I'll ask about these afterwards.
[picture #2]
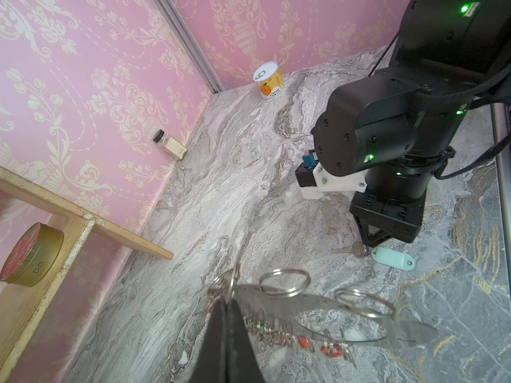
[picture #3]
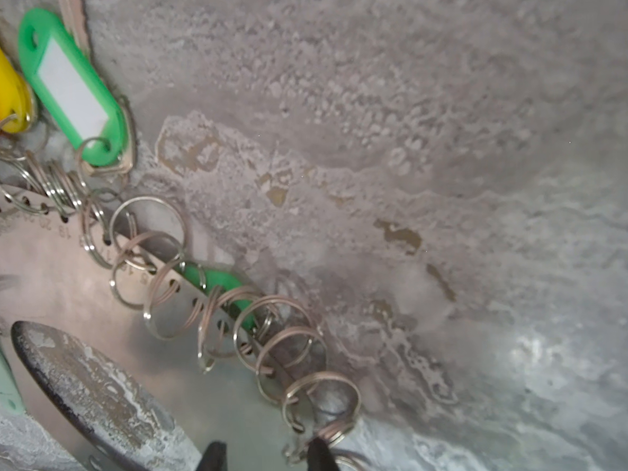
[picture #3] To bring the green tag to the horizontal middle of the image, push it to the right.
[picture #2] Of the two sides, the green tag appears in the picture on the right.
